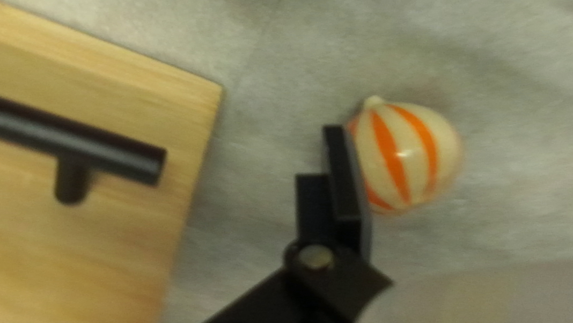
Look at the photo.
viewer distance to point (x=447, y=213): 30.4 cm
point (x=447, y=213) / point (x=202, y=284) distance: 18.0 cm
point (x=411, y=91) depth (from camera): 24.3 cm
point (x=418, y=144) vs point (x=498, y=251) closest: Point (x=418, y=144)
lens-to-point (x=179, y=102) distance: 23.4 cm
distance point (x=411, y=91) to point (x=478, y=14): 4.6 cm
